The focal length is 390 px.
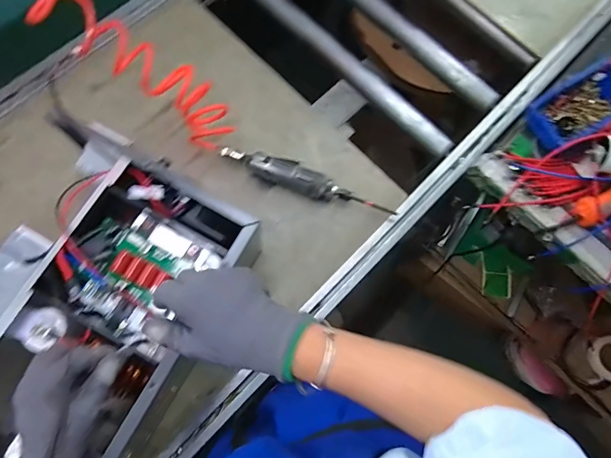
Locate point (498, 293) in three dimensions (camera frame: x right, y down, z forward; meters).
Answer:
(0.512, 0.171, 1.027)

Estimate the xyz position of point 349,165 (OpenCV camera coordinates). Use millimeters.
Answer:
(79, -113, 689)

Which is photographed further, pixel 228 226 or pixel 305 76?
pixel 305 76

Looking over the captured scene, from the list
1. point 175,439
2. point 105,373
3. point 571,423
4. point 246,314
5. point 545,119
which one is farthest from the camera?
point 571,423

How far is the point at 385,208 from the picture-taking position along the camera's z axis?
65.9 cm

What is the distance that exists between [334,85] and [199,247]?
2.158 ft

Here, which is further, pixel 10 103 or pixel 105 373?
pixel 10 103

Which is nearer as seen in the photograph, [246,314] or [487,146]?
[246,314]

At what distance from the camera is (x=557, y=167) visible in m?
0.672

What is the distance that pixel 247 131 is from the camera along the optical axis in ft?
2.259

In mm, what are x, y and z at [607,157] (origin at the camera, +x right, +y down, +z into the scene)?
(492, -117, 630)

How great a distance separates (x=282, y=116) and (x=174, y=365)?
1.483ft

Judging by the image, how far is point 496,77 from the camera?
0.974 meters

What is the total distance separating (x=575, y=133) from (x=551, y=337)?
2.109ft

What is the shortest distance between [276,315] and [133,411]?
203 mm

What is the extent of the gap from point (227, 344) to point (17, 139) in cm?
59.6

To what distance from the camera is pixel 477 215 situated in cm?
104.5

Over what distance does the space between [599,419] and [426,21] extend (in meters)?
1.151

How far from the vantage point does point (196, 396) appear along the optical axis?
59.0cm

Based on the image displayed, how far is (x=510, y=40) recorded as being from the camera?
2.667ft

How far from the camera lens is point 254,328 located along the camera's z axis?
12.84 inches

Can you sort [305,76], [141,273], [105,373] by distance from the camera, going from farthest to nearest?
[305,76] → [141,273] → [105,373]

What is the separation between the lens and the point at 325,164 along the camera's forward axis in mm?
687
